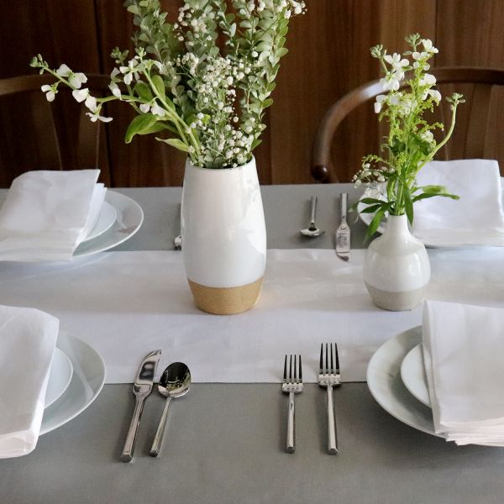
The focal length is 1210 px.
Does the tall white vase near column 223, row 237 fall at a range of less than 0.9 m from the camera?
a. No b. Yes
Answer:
a.
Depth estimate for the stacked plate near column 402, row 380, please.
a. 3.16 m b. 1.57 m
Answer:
b.
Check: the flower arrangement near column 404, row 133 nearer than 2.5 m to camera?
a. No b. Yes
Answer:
b.
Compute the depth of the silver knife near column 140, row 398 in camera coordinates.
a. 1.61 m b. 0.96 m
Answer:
a.
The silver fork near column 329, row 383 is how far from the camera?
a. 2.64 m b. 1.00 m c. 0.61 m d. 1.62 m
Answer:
d.
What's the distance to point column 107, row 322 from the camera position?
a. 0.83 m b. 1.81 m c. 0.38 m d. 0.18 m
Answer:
b.
